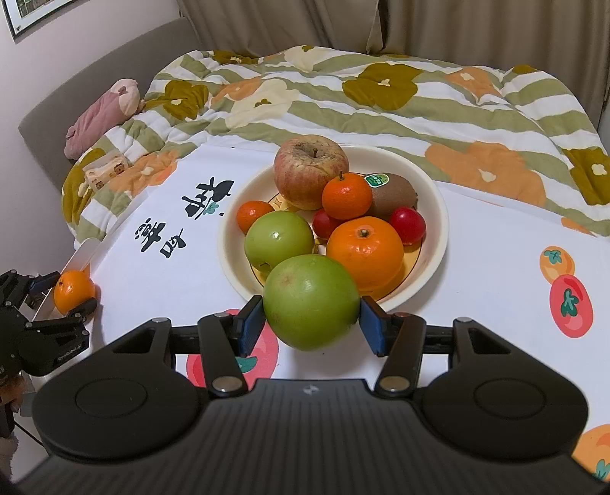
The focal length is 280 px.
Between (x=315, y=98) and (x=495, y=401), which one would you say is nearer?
(x=495, y=401)

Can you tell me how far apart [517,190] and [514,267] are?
14.40 inches

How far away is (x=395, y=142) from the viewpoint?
61.5 centimetres

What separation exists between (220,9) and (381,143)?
1.287 metres

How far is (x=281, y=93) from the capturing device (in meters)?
0.868

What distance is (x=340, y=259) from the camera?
202 mm

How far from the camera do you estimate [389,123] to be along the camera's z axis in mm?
673

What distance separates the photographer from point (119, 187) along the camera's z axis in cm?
73.0

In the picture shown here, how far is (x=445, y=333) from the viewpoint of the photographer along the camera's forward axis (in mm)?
88

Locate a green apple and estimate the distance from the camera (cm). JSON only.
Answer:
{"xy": [311, 302], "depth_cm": 12.0}

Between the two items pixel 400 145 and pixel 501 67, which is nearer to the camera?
pixel 400 145

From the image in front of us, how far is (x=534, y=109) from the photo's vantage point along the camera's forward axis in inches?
24.32

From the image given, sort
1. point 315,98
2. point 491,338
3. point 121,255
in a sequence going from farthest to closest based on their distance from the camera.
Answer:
point 315,98
point 121,255
point 491,338

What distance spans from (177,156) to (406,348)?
910 mm

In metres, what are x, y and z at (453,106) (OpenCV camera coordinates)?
(0.373, -0.333, 0.613)

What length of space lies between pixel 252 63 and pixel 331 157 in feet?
4.421

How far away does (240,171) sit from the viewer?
1.184ft

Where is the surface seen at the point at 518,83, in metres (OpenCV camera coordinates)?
(0.723, -0.527, 0.674)
